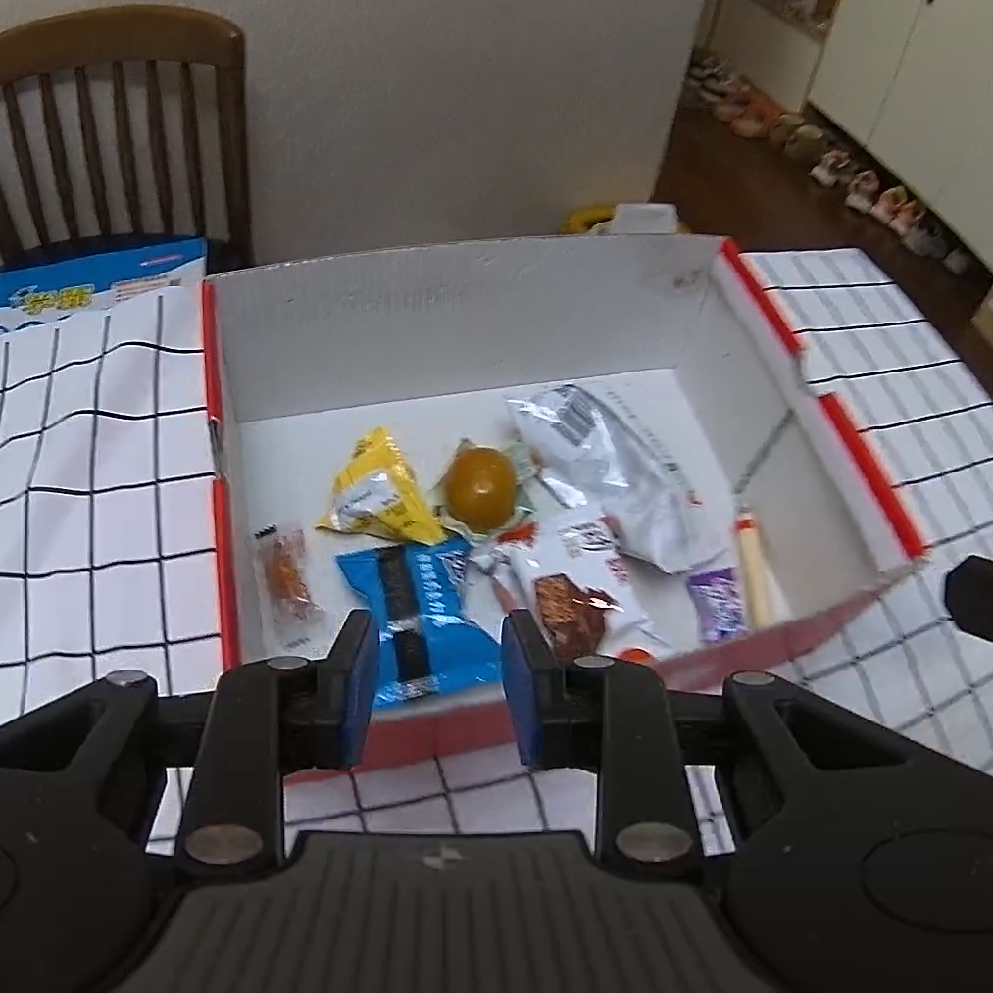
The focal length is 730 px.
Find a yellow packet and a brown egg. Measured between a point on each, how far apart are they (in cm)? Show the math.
Yellow packet: at (379, 500), depth ≈ 34.2 cm
Brown egg: at (477, 486), depth ≈ 35.3 cm
Difference across the image ≈ 4.7 cm
Depth difference = 35.3 - 34.2 = 1.1 cm
Distance = sqrt(difference across the image^2 + depth difference^2) = sqrt(4.7^2 + 1.1^2) = 4.8 cm
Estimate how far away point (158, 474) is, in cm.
37.9
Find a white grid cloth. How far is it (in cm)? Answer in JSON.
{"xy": [902, 668], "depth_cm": 33.7}
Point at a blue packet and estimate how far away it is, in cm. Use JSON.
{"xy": [412, 588], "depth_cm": 31.5}
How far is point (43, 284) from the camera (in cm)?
89.9
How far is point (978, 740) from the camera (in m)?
0.31
